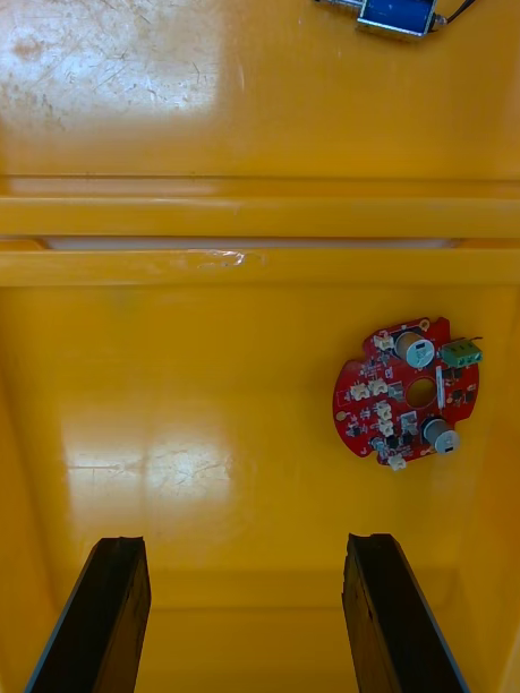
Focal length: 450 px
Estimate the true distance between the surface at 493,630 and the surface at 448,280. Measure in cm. I'd say 24.8 centimeters.
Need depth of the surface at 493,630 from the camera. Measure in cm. Roughly 28.9 centimeters from the viewpoint.
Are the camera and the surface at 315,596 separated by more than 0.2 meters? yes
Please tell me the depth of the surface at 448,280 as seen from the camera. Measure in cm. Its depth is about 18.1 centimeters.
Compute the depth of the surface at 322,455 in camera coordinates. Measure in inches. I'd say 11.3 inches.
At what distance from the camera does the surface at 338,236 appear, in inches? 6.8 inches or so.
